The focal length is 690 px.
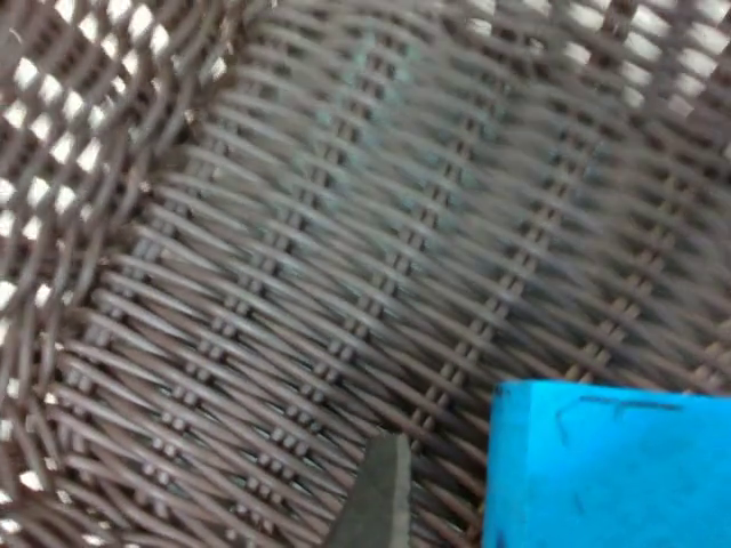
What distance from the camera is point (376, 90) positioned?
154 millimetres

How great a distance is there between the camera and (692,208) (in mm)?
147

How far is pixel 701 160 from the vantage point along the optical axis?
147mm

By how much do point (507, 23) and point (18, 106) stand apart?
3.89 inches

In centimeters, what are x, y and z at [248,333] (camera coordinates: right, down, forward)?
(-2.5, 0.9, 15.0)

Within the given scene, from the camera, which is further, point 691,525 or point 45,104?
point 45,104

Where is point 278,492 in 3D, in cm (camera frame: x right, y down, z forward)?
(-1.8, 4.1, 14.5)

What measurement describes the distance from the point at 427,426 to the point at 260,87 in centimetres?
8.3

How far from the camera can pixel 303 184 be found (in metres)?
0.15

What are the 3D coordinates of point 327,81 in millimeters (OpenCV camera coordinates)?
(-8, -47, 154)

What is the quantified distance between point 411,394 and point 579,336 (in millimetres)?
37

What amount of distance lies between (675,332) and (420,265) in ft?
0.18

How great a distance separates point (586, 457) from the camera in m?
0.09

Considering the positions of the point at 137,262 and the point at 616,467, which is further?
the point at 137,262

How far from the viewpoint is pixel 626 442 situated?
94 mm

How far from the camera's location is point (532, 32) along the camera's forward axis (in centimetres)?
14.7

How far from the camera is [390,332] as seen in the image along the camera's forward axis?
0.486 feet

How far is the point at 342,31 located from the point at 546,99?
47mm

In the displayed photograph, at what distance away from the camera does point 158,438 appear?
14.9 cm

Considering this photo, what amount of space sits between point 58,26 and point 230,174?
0.04 m

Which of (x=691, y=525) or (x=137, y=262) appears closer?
(x=691, y=525)
